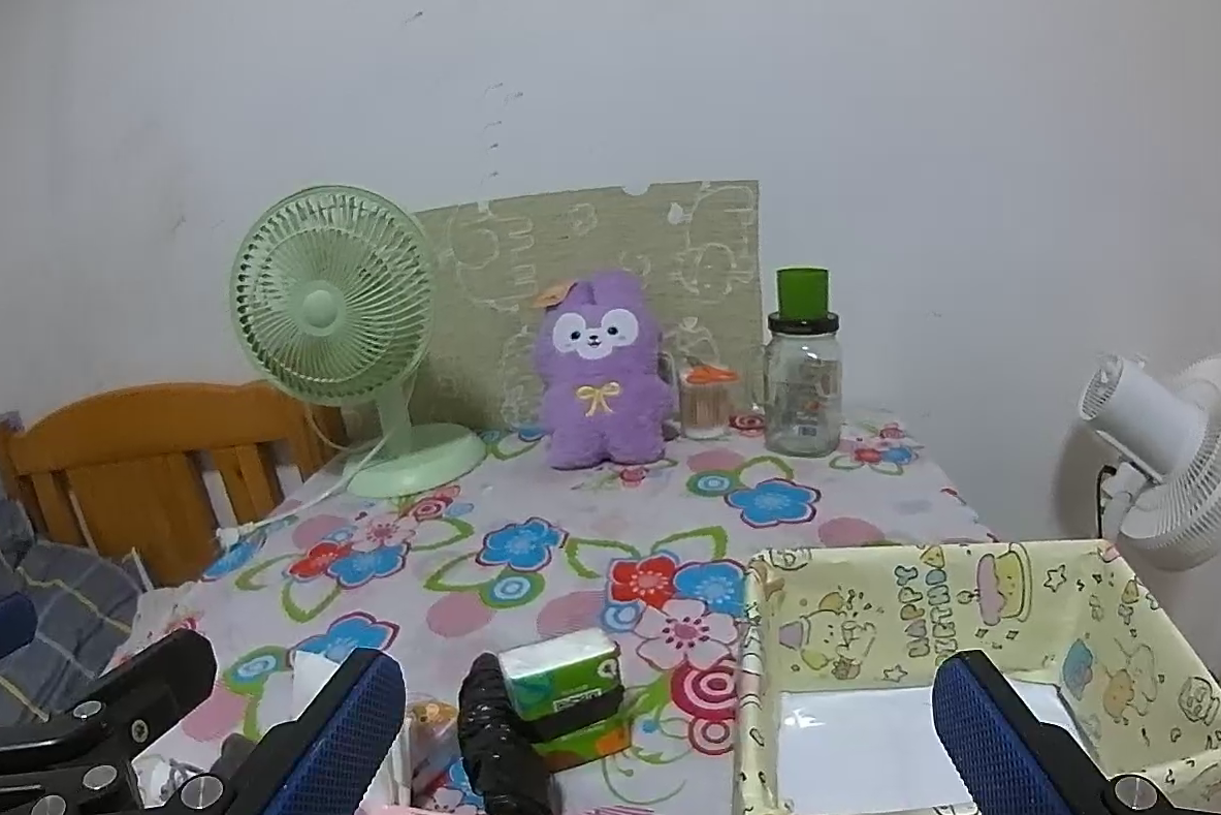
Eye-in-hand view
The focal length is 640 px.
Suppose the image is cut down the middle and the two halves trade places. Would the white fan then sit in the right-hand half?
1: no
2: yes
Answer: 1: no
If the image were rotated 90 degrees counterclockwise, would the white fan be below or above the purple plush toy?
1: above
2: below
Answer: 1: above
